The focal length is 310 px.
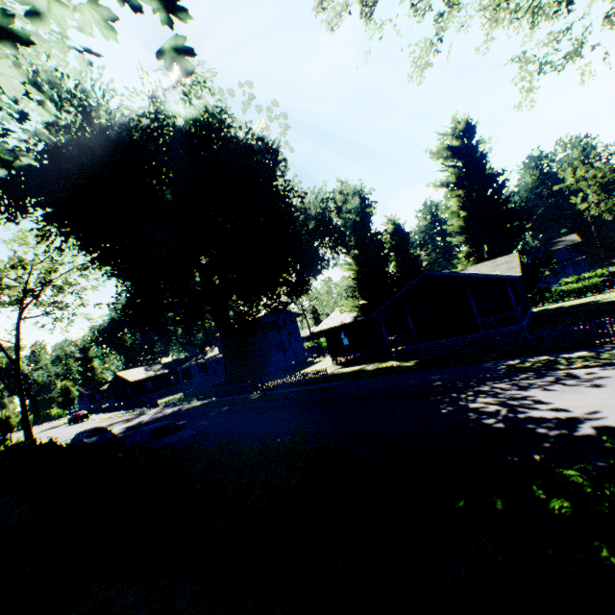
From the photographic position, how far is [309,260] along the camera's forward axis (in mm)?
35875

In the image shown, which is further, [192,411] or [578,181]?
[578,181]

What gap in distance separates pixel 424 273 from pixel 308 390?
510 inches

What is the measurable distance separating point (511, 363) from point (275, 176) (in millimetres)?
20393

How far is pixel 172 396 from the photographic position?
2131 inches

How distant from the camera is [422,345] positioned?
25328mm

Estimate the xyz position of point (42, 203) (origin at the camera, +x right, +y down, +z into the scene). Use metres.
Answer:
(-15.23, -6.00, 17.69)

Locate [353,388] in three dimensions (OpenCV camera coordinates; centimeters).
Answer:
(300, 533, 2019)

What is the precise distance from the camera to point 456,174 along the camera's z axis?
37.1 meters

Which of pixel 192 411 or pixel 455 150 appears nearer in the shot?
pixel 192 411

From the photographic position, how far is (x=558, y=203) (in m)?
79.0

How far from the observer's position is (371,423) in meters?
12.6

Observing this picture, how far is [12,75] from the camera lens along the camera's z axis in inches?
120

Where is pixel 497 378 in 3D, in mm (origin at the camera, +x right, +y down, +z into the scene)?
(8756, 3259, 14188)

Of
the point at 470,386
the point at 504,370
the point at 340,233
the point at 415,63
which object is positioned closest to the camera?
the point at 415,63

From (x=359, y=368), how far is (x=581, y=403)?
19.6 m

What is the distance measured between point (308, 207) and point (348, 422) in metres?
26.7

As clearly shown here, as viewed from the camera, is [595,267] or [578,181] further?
[595,267]

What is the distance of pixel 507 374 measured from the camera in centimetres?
1435

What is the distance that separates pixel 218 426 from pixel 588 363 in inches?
765

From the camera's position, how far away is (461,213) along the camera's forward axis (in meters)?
37.3

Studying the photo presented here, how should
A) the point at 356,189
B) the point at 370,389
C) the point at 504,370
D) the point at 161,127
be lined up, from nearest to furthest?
1. the point at 504,370
2. the point at 370,389
3. the point at 161,127
4. the point at 356,189

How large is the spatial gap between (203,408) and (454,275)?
82.4 ft
